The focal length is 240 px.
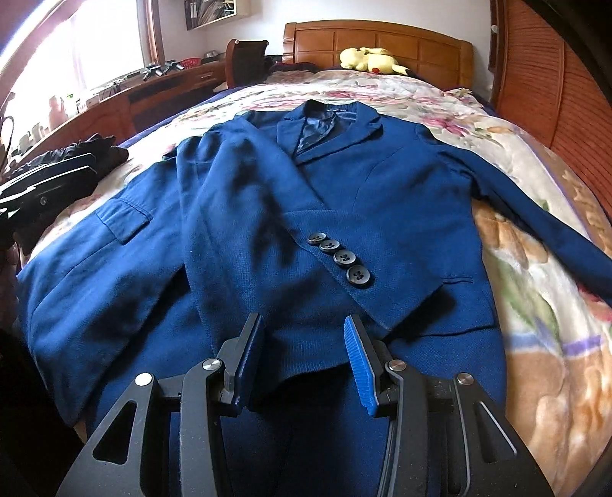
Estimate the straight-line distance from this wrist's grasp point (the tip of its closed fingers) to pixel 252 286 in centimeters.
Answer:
3.7

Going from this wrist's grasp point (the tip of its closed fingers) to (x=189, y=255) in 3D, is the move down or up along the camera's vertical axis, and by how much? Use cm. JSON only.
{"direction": "up", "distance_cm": 4.1}

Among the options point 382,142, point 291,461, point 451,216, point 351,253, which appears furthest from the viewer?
point 382,142

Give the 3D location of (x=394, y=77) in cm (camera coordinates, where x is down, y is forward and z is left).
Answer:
(-108.0, 100.7, -53.0)

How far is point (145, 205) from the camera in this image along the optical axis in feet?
0.718

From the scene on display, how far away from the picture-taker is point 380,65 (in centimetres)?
101.2

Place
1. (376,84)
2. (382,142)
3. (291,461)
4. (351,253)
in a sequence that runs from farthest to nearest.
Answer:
(376,84), (382,142), (351,253), (291,461)

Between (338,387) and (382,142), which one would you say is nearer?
(338,387)

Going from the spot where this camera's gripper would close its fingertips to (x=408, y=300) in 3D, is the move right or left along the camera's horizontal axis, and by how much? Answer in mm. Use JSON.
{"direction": "right", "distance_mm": 59}

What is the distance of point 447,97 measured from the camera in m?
0.823

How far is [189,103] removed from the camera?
117.9 cm

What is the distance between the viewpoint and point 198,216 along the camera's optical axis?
6.71 inches

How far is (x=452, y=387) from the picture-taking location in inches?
2.43

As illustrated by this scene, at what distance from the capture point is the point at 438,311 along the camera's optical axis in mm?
131

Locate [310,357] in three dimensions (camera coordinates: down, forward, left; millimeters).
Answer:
(47, 110, -3)

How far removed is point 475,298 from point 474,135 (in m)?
0.540

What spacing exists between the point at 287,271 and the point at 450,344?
10.6 centimetres

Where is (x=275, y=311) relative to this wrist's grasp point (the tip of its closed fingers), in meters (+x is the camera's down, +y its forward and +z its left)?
(-0.010, -0.007, 0.016)

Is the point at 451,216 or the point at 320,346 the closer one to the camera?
the point at 320,346

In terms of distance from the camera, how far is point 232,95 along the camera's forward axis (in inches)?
33.20

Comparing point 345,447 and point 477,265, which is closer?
point 345,447

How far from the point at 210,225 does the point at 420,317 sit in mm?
155

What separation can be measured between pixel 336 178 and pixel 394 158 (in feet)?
0.338

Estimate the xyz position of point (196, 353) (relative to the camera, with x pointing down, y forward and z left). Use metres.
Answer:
(0.053, 0.120, 0.062)

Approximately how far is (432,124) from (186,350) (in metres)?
0.652

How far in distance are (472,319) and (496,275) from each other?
7.7cm

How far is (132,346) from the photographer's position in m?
0.120
